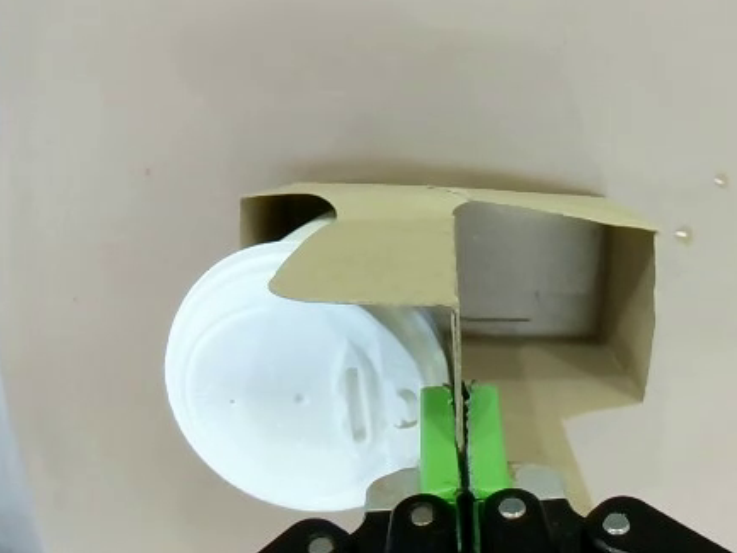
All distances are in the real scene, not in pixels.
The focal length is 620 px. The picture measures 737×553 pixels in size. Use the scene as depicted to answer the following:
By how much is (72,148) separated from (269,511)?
26.8cm

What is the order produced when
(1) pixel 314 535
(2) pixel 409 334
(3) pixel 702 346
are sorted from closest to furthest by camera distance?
1. (1) pixel 314 535
2. (2) pixel 409 334
3. (3) pixel 702 346

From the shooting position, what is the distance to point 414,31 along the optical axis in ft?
1.064

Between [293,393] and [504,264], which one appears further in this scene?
[504,264]

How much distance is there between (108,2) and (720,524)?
0.538 metres

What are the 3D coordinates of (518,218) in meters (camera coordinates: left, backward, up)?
(-0.083, -0.335, 0.032)

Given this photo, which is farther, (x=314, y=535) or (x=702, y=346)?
(x=702, y=346)

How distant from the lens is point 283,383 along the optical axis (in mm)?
184

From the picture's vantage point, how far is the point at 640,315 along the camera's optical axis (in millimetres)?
285

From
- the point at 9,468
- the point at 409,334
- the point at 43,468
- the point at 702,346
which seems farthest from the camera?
the point at 9,468

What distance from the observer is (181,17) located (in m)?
0.336

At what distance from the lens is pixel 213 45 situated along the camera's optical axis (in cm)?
33.8

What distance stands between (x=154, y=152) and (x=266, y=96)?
77 mm

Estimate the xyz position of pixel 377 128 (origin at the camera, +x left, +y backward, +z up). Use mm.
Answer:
(-4, -337, 82)

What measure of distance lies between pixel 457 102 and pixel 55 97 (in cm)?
25.4

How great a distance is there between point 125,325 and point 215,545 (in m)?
0.166

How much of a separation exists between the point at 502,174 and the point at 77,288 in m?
0.277

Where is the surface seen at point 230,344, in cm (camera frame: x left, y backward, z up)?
(4.2, -18.5, -2.1)

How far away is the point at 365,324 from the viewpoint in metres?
0.174

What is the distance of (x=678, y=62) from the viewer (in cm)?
30.9

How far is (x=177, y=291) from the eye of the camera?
36.8cm

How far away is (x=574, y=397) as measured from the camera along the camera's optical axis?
291 millimetres

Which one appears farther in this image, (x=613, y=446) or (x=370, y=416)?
(x=613, y=446)
